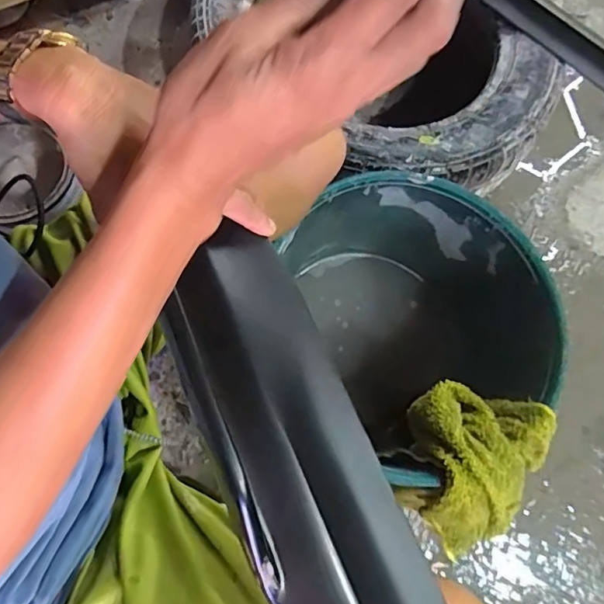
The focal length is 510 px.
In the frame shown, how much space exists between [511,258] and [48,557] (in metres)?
0.584

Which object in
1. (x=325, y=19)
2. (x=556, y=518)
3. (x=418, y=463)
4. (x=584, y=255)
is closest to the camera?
(x=325, y=19)

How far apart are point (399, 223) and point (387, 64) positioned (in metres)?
0.500

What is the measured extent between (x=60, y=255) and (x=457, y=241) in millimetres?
455

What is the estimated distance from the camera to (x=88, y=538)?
1.337 feet

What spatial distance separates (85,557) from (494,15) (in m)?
0.900

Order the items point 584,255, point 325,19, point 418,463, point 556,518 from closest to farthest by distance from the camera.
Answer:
point 325,19 → point 418,463 → point 556,518 → point 584,255

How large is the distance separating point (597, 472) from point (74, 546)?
735mm

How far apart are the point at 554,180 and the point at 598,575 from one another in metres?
0.603

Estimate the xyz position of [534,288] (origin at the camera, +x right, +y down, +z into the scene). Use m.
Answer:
(0.294, -0.029, 0.689)

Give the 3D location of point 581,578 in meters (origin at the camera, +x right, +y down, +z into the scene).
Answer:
(0.365, 0.348, 0.800)

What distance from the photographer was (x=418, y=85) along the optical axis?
1.063 metres

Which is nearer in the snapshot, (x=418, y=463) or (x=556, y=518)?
(x=418, y=463)

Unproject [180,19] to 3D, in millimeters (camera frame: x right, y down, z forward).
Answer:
(-256, -599, 961)

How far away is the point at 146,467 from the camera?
45.5 cm

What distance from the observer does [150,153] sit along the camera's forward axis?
0.674 ft

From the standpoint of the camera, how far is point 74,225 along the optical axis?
17.46 inches

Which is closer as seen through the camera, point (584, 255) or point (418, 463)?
point (418, 463)

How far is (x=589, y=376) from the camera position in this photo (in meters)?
0.870

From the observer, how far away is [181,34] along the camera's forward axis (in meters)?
0.968

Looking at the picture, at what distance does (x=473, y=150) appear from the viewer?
0.703m

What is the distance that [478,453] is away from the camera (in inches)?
19.10
